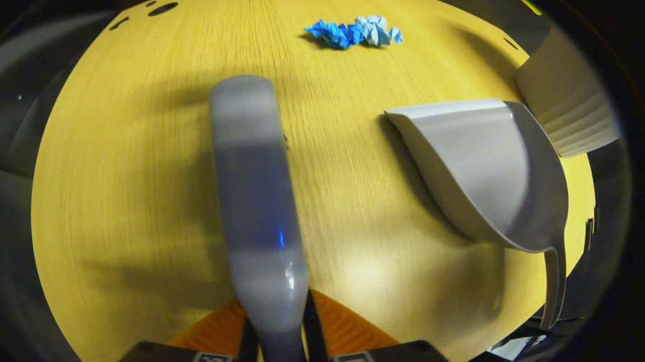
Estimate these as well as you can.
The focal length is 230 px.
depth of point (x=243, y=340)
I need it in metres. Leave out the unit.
0.076
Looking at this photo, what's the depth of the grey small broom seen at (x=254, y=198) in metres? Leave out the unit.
0.098
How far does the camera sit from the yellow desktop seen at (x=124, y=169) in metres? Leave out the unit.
0.130
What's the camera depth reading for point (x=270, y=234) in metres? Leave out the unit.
0.096
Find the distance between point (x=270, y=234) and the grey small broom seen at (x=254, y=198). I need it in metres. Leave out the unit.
0.019
